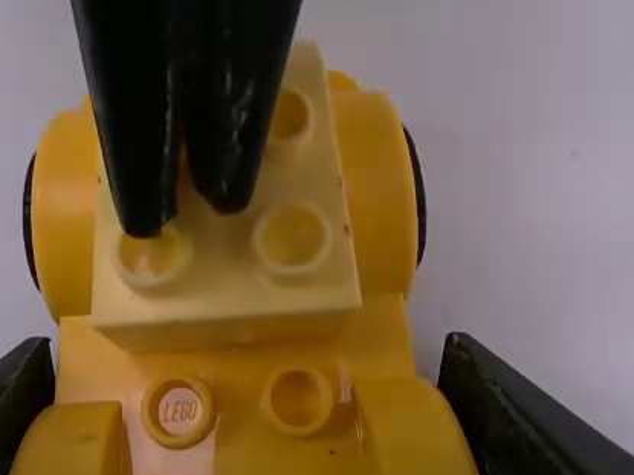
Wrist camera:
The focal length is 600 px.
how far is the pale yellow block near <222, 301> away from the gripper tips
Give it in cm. 2.7cm
